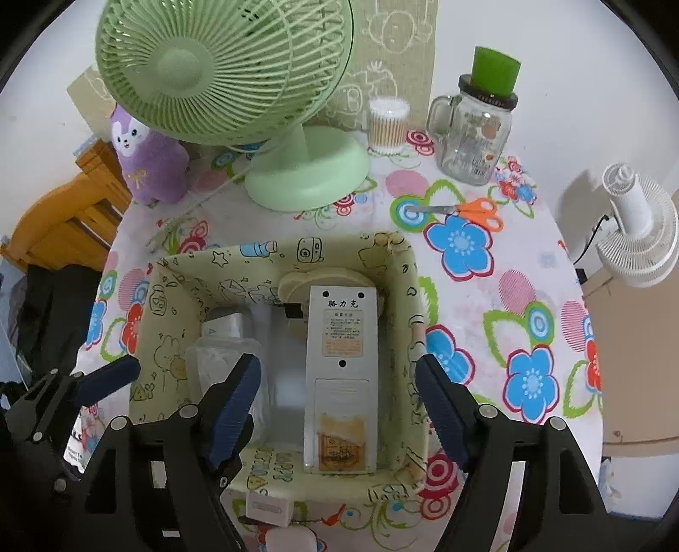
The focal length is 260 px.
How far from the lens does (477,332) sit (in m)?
0.226

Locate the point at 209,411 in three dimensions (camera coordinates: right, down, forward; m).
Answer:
(-0.043, 0.041, 0.074)

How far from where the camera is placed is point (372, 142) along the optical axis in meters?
0.332

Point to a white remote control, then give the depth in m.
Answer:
[341, 374], 0.150 m

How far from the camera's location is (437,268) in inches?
10.11

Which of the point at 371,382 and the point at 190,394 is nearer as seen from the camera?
the point at 371,382

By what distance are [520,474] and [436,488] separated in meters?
0.093

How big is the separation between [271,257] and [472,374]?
0.658 ft

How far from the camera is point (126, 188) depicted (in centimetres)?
35.6

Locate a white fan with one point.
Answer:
[637, 237]

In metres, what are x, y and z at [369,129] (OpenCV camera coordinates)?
(0.045, -0.229, 0.319)

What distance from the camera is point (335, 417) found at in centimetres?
13.9

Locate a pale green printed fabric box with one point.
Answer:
(407,276)

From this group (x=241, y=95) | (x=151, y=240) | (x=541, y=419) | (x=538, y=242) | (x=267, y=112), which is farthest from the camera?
(x=151, y=240)

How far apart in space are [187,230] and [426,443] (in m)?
0.360

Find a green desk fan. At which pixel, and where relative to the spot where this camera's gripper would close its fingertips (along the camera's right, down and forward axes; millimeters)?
(306,169), offset (-40, -188, 172)

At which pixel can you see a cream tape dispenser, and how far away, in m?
(322, 280), 0.178 m

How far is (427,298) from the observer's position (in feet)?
0.805

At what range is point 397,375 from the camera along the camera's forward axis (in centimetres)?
15.5

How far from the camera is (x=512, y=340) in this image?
0.218 m

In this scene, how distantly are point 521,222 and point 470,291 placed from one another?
0.466 ft

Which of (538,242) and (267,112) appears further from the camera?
(538,242)
